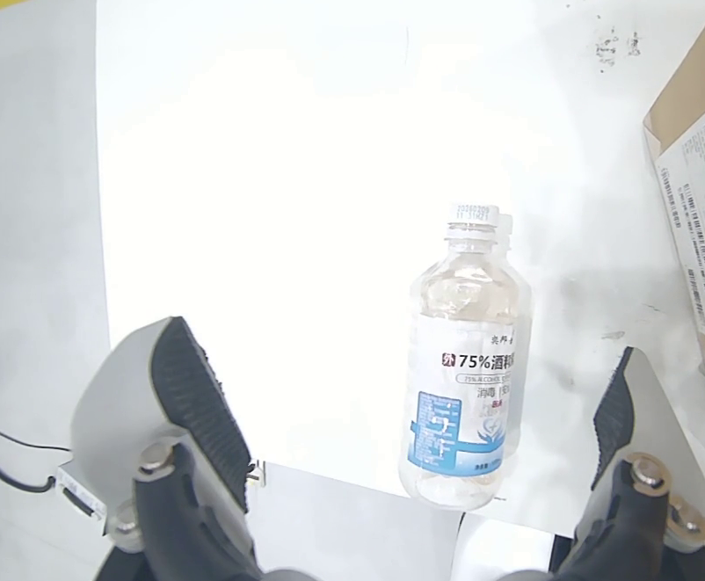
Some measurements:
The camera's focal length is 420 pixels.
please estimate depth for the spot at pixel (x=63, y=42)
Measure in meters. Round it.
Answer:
It's 1.28 m away.
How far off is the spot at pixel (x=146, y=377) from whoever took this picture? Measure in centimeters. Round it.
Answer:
Close to 10 cm.
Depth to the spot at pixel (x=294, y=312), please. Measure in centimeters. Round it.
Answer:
The spot at pixel (x=294, y=312) sits about 34 cm away.
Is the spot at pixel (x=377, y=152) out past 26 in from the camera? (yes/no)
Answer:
no
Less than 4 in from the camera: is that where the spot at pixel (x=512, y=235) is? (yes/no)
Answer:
no
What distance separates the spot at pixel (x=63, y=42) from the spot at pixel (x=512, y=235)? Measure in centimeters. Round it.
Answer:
The distance is about 151 cm.
